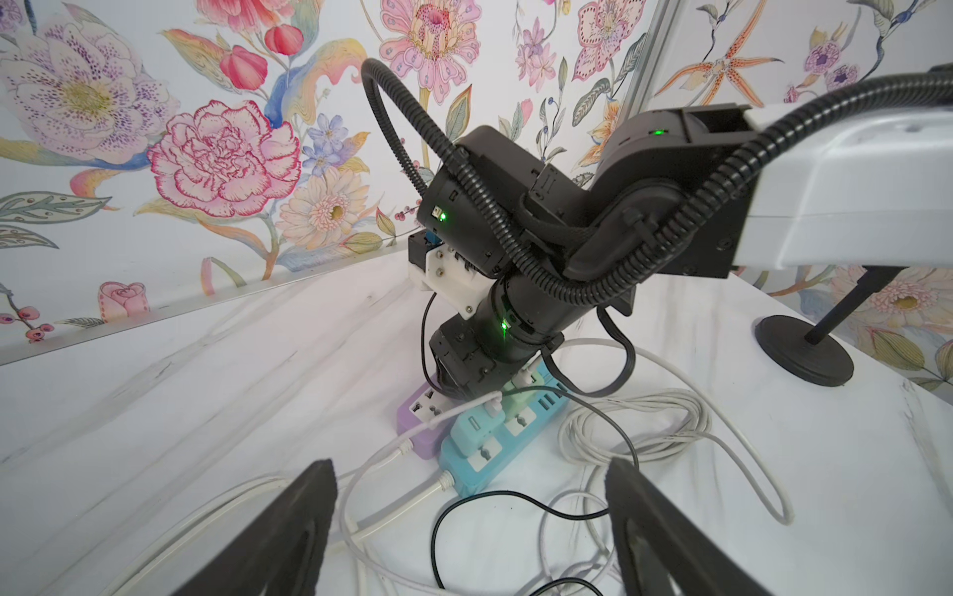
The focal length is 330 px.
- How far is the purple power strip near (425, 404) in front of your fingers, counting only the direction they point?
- Approximately 18.9 cm.
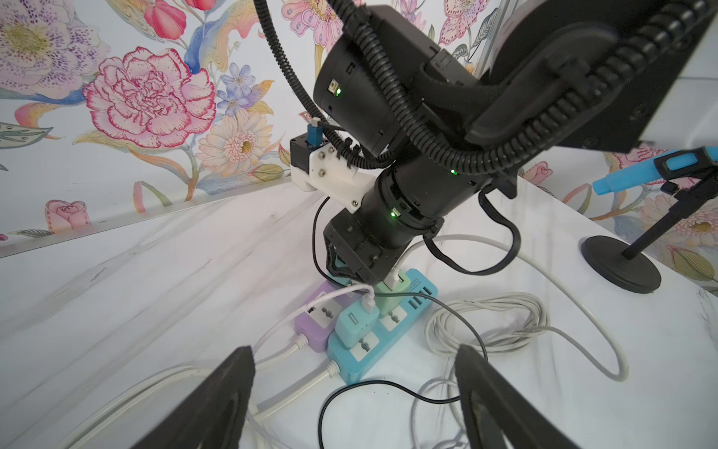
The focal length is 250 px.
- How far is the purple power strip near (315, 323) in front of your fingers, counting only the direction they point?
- Approximately 14.4 cm.
